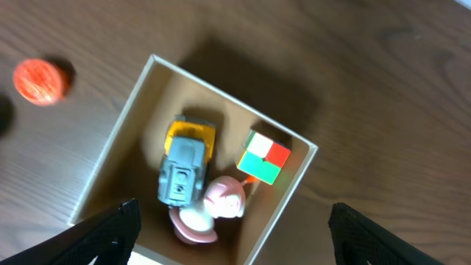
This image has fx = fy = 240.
Q1. Find the true width of the coloured cube at (266, 154).
A1. roughly 51mm

Q2. Tell me the distance from the viewpoint to the coloured cube at (266, 154).
A2. roughly 288mm

